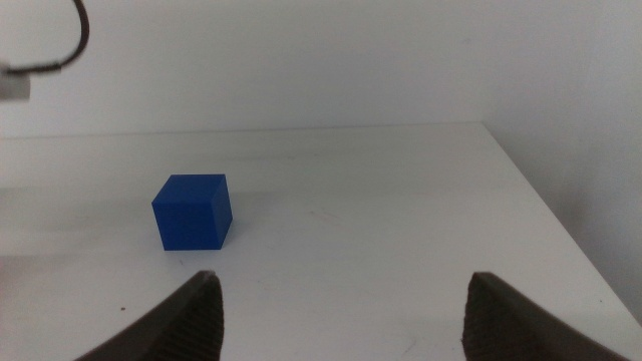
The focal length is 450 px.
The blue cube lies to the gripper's left.
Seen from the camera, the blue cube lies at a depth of 39.1 cm.
